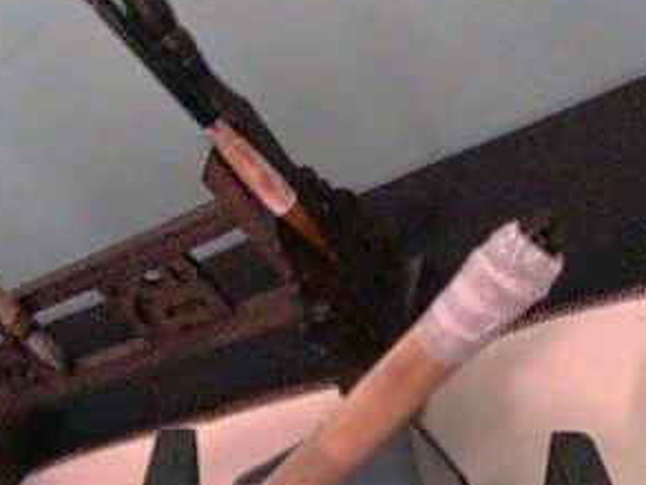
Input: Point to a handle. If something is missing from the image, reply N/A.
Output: (383, 384)
